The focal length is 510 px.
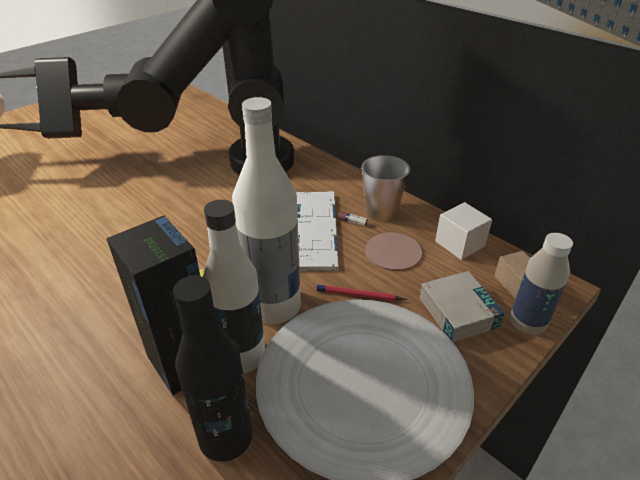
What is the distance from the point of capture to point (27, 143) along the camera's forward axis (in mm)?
1081

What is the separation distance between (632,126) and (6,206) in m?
1.077

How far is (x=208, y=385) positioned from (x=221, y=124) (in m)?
0.800

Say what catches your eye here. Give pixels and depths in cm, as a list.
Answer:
- cup (381,190): 81.6 cm
- bottle (542,285): 62.4 cm

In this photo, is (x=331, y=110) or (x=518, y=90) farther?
(x=331, y=110)

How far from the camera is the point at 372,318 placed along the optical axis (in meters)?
0.686

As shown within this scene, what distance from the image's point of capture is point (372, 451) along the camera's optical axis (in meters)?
0.545

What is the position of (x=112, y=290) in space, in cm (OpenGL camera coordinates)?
(-30.2, -7.4, -74.3)

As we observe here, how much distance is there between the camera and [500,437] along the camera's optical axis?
1.454 metres

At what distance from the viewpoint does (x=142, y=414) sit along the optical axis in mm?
589

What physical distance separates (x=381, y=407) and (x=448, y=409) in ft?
0.248

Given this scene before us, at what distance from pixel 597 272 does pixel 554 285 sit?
0.461 meters

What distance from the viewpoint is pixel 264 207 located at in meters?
0.572

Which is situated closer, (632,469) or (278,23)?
(278,23)

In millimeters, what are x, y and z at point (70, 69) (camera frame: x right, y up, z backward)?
(-435, 297, -889)

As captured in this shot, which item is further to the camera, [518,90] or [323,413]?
[518,90]

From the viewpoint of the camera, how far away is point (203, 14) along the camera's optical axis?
802 mm

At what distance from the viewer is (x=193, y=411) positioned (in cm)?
49.3
